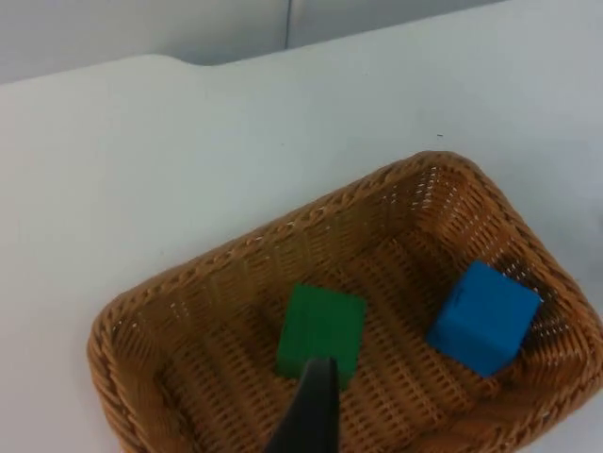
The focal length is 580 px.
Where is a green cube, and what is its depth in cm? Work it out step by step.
Pixel: (320, 328)
Endpoints: (283, 327), (361, 345)
Size in pixels = √((361 - 283)² + (345 - 327)²) = 80 px
True size ≈ 4.9 cm
Depth = focal length · true size / size in pixels = 580 · 4.9 / 80 = 35.5 cm
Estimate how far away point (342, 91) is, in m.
0.52
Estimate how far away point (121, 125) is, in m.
0.48
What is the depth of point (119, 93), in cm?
49.6
